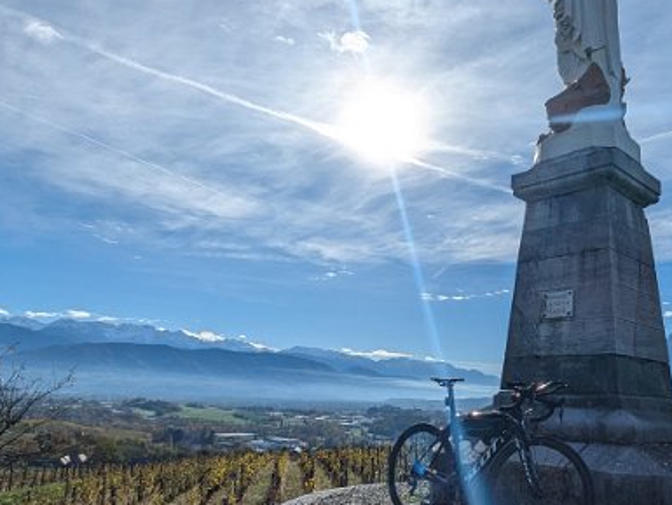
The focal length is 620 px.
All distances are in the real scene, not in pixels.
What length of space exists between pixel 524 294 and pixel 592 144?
220 cm

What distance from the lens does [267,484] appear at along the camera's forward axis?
2105cm

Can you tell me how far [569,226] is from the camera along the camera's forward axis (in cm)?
789

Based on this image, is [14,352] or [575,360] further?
[14,352]

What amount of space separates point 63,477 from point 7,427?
27873 mm

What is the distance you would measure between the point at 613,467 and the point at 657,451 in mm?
759

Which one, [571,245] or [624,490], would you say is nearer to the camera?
[624,490]

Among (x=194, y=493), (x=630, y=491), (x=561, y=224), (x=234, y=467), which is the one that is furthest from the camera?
(x=234, y=467)

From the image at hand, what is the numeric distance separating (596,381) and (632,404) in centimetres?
48

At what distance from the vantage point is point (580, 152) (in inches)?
315

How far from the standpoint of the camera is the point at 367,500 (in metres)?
8.28

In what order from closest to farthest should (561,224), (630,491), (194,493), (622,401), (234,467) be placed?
(630,491)
(622,401)
(561,224)
(194,493)
(234,467)

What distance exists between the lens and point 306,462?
24.5 m

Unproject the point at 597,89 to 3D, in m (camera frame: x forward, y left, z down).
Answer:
(8.45, -3.61, -2.22)

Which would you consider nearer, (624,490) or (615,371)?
(624,490)

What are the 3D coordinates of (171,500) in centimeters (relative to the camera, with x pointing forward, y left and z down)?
(1988, 520, 795)

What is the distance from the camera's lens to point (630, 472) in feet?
18.3

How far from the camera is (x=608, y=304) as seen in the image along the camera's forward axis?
7.19 metres

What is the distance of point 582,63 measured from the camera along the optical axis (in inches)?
338

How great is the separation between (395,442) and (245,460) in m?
20.9

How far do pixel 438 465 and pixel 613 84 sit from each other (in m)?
5.74

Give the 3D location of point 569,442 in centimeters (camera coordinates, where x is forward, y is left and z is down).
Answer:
(664, -264, 214)

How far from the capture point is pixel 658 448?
6.27 meters
